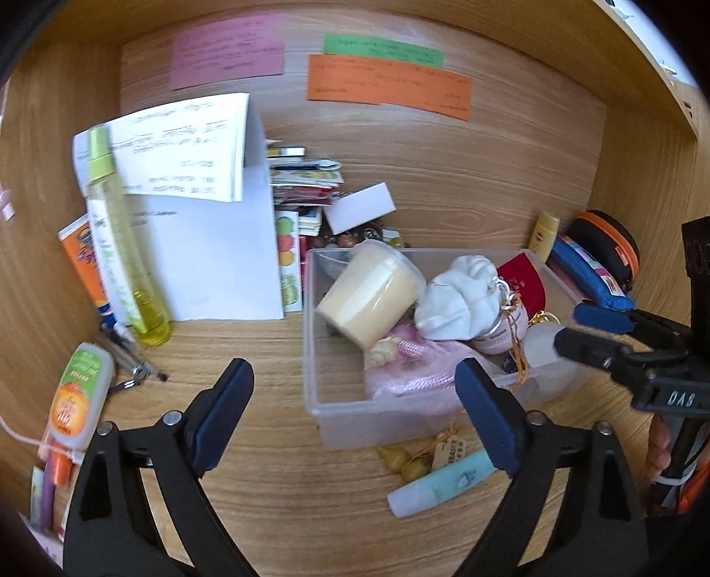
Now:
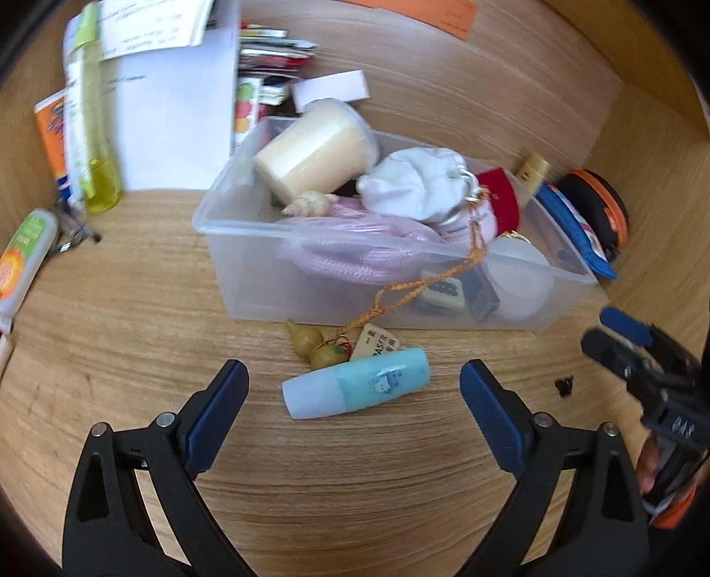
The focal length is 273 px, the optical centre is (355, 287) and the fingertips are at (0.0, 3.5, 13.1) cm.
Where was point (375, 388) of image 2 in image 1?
[458, 485]
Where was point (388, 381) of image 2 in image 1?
[467, 478]
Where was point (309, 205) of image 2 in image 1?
[384, 357]
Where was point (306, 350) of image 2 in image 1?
[398, 467]
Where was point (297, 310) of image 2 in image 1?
[384, 436]
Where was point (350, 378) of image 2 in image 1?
[439, 483]
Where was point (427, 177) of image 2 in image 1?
[470, 300]
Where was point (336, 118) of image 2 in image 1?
[384, 262]
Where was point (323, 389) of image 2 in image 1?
[421, 495]
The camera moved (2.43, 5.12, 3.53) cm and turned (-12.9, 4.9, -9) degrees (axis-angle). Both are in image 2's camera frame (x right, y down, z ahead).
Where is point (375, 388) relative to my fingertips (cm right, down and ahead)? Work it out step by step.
In image 1: (458, 485)
Lens distortion: too large to triangulate
Depth ≈ 12.1 cm
Right of the camera ≈ 1.0 cm
Down from the camera ≈ 4.7 cm
Offset = (right, down, depth) - fingertips = (1.0, 4.7, 12.1) - (0.0, 3.5, 13.1) = (1.0, 1.2, -1.0) cm
Between the fingers? yes
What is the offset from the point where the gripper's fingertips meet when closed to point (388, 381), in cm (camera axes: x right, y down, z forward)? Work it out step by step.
In image 1: (467, 478)
Lens distortion: too large to triangulate
Depth ≈ 12.2 cm
Right of the camera ≈ 1.6 cm
Down from the camera ≈ 4.4 cm
Offset = (right, down, depth) - fingertips = (1.6, 4.4, 12.2) - (0.0, 3.5, 13.1) = (1.6, 0.9, -0.9) cm
Between the fingers? yes
